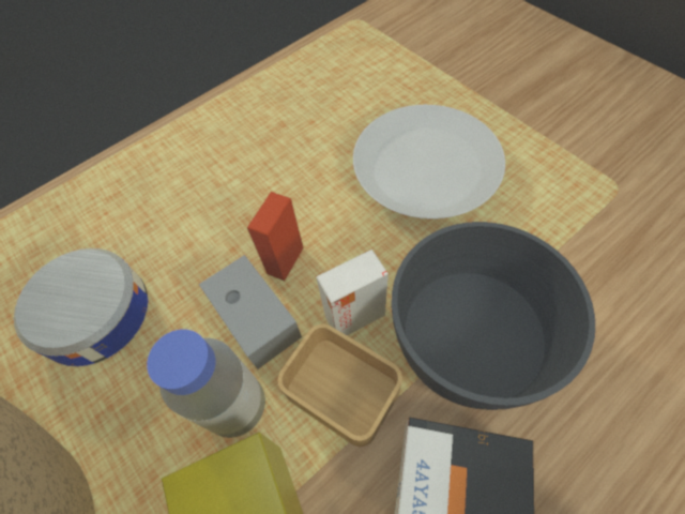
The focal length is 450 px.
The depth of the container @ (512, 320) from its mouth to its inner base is 5.3 centimeters.
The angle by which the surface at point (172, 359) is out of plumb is 90°.
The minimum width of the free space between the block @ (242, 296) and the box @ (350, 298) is 2.2 centimeters.
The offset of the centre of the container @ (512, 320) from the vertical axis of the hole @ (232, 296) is 17.3 centimeters.
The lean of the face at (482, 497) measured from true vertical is 90°.
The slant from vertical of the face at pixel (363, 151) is 52°.
